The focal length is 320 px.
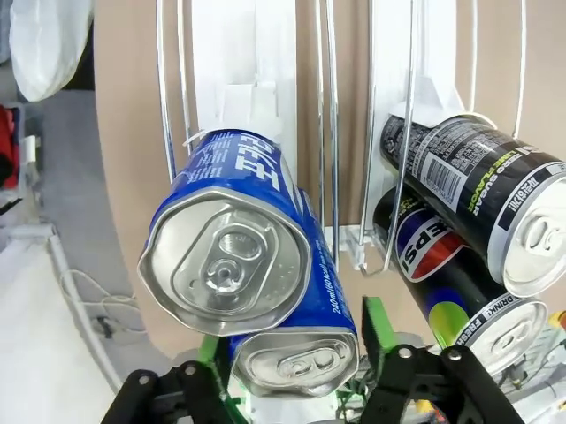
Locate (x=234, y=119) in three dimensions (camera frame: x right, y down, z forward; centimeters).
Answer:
(-3.5, -6.9, 19.4)

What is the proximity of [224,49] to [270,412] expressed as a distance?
1.533ft

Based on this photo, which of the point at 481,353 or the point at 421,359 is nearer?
the point at 421,359

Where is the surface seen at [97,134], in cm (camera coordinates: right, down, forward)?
(-73.6, -36.0, 103.9)

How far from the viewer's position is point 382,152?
0.211 meters

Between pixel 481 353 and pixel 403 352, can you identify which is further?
pixel 481 353

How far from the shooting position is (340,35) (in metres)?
0.183

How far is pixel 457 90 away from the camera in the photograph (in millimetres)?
204

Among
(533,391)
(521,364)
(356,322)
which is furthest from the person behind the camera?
(533,391)

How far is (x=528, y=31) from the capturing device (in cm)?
17.8

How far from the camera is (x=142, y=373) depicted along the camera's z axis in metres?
0.093

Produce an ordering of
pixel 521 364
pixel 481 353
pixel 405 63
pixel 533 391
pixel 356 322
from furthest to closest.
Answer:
pixel 533 391 → pixel 521 364 → pixel 356 322 → pixel 405 63 → pixel 481 353

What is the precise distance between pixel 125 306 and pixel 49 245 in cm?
49.5

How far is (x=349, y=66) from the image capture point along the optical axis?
19.3 cm

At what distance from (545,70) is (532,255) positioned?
22.7 cm

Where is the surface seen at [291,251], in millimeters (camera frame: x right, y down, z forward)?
(0, 6, 89)

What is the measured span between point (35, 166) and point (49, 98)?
28.3 centimetres

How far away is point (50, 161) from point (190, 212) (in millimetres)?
1415

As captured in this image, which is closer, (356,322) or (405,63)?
(405,63)

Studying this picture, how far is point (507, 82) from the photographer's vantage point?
0.201 m

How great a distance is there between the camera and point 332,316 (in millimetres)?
109

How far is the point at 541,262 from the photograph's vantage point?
99 millimetres

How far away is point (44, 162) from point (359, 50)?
140.7 centimetres
